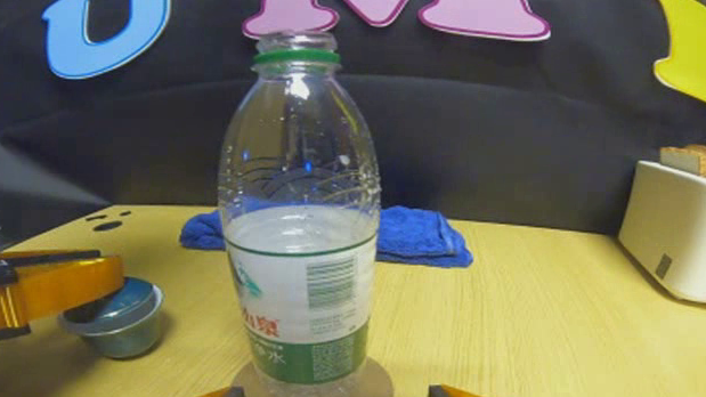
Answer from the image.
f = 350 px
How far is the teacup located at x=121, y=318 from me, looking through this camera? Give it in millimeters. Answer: 173 millimeters
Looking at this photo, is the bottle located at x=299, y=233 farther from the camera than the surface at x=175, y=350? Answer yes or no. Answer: No
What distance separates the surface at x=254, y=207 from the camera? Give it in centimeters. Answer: 12.6 centimeters
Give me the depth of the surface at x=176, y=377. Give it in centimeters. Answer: 17.6 centimeters
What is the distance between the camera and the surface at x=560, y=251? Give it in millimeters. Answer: 429 millimeters
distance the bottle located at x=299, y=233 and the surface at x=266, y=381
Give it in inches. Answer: 4.1 inches
